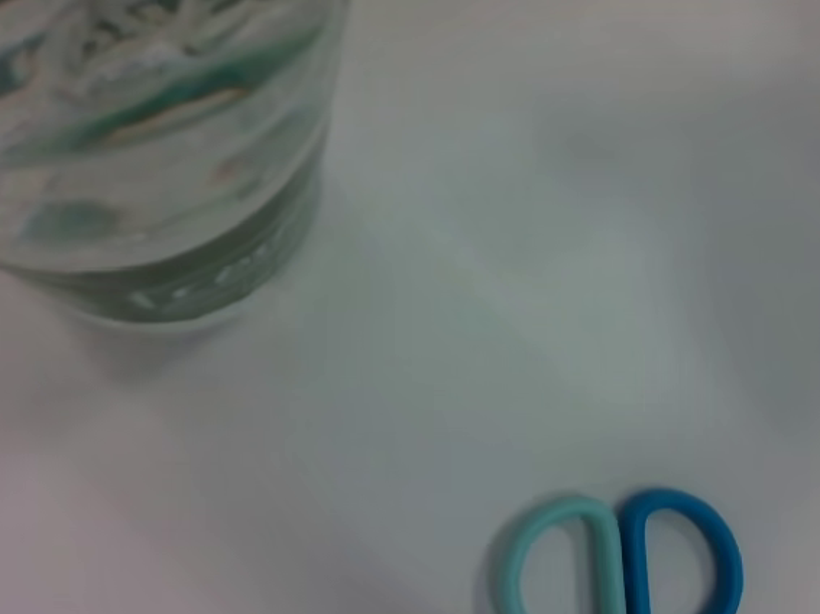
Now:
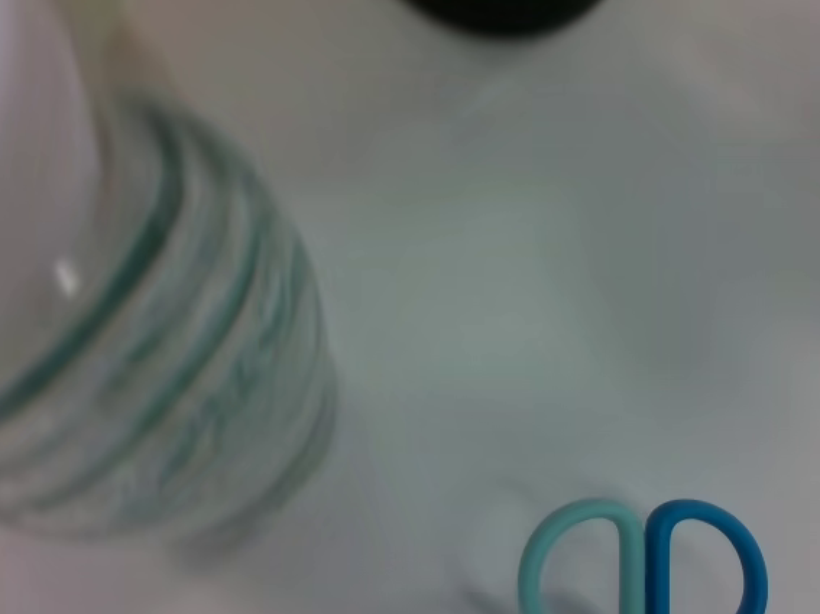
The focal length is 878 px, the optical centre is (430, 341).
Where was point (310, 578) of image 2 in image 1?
[268, 408]
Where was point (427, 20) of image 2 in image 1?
out of view
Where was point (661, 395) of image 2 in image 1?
[706, 237]
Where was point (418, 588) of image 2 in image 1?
[398, 432]
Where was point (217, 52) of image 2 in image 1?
out of view
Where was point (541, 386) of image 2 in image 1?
[567, 211]
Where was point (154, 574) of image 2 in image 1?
[72, 383]
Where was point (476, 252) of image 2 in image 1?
[506, 37]
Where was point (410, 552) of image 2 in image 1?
[391, 390]
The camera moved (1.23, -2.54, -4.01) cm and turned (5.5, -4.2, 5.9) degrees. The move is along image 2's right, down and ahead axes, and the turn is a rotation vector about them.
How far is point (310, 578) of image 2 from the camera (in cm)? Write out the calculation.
Match in image 1: (268, 408)
Lens distortion: small
Corrected for the turn = (268, 408) rotated by (-5.5, 4.2, -5.9) degrees = (344, 506)
Shift in y = 506 - 578 = -72 px
Pixels from centre = 506 - 341 = 165 px
Depth = (focal length * move down - pixels from centre * move ahead) / shift = (878 * (-2.54) - 165 * (-4.01)) / (-72) = (-2230.12 - (-661.65)) / (-72) = -1568.47 / (-72) = 21.8 cm
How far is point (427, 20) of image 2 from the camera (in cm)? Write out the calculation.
Match in image 1: out of view, so can't triangulate
Depth by eye: about 24.6 cm
